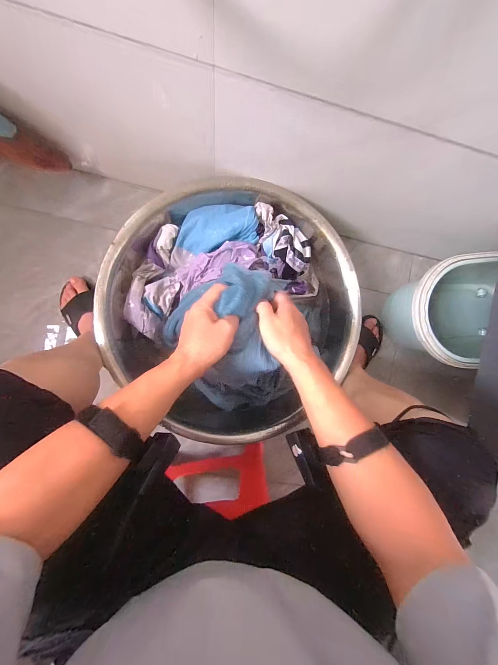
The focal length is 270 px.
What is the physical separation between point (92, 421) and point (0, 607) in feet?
0.415

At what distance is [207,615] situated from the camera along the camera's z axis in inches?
7.86

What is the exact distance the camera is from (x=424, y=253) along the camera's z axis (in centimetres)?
70.9

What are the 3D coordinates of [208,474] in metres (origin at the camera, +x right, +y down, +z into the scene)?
(-0.109, 0.380, 0.712)

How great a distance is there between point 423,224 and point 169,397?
752 mm

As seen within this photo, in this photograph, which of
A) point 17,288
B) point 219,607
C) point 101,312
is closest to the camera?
point 219,607

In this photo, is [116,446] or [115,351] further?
[115,351]

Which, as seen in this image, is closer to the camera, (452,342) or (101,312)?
(101,312)

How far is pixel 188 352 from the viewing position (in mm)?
327

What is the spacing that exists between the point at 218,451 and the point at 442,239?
0.826 m

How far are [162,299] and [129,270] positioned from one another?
92 mm

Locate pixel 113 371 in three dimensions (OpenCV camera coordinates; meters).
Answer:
(-0.281, 0.079, 0.549)

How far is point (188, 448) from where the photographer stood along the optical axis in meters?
0.753

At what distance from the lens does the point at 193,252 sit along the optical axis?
23.79 inches

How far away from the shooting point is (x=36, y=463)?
236 mm

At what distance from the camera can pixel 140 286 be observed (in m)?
0.595

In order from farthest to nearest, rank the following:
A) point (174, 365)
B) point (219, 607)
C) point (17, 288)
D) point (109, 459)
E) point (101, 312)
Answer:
point (17, 288) > point (101, 312) > point (174, 365) > point (109, 459) > point (219, 607)

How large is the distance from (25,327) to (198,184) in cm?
56.3

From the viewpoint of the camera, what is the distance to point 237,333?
37.6 centimetres

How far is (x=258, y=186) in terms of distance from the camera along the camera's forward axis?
572 mm

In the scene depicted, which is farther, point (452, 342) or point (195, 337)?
point (452, 342)

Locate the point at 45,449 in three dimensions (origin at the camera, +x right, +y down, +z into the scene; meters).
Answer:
(-0.186, 0.107, 0.243)

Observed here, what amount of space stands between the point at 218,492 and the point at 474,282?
1010 millimetres
